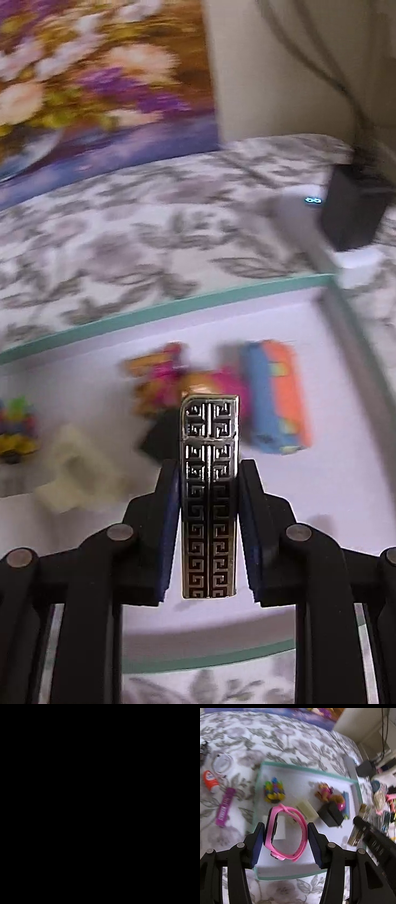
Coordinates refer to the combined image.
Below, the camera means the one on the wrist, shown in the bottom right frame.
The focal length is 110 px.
Query: How far should the jaws open to grab the colourful toy seen at column 274, row 789?
(A) 37 mm
(B) 76 mm
(C) 158 mm
Result: A
Query: From where this photo was taken, how far away is the orange bottle seen at column 210, row 781?
(A) 116 mm
(B) 177 mm
Result: B
Query: Depth of the cream hair clip seen at column 307, row 811 from the viewer?
(A) 379 mm
(B) 201 mm
Result: B
Query: Calculate the distance from the orange bottle seen at column 210, row 781 to the colourful toy seen at column 274, row 789.
(A) 45 mm
(B) 78 mm
(C) 136 mm
(D) 26 mm
Result: C
